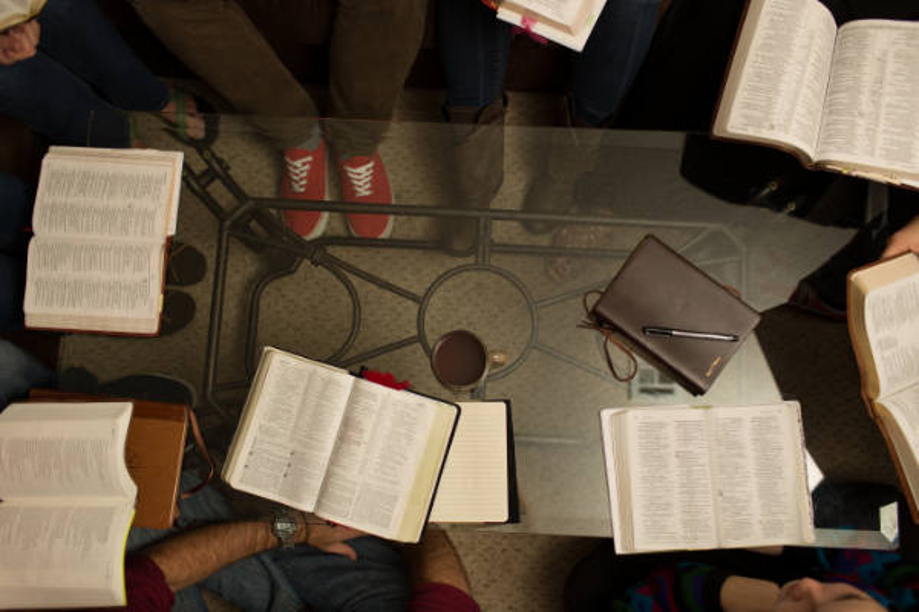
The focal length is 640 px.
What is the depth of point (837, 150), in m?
0.983
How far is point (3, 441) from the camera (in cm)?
90.7
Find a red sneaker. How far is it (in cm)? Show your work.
Location: (305, 188)
Opposite edges: (304, 149), (305, 239)
Span in the image = sqrt((305 - 304)^2 + (239 - 149)^2) = 90 px
True span ≈ 17.4 cm
Distance from the camera = focal length * true span / span in the image = 640 * 17.4 / 90 = 123.7 cm
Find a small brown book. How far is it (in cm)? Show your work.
Location: (676, 314)
Opposite edges: (619, 270), (731, 357)
Span in the image = sqrt((731 - 619)^2 + (357 - 270)^2) = 142 px
True span ≈ 22.1 cm
Distance from the camera = focal length * true span / span in the image = 640 * 22.1 / 142 = 99.6 cm
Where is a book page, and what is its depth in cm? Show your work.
Location: (291, 430)
Opposite edges: (271, 498), (311, 363)
Span in the image = sqrt((311 - 271)^2 + (498 - 363)^2) = 141 px
True span ≈ 20.6 cm
Distance from the camera = focal length * true span / span in the image = 640 * 20.6 / 141 = 93.5 cm
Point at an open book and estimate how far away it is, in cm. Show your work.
Location: (339, 445)
Opposite edges: (241, 415), (437, 479)
Span in the image = sqrt((437 - 241)^2 + (479 - 415)^2) = 206 px
True span ≈ 30.0 cm
Distance from the camera = focal length * true span / span in the image = 640 * 30.0 / 206 = 93.2 cm
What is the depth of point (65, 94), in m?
1.273
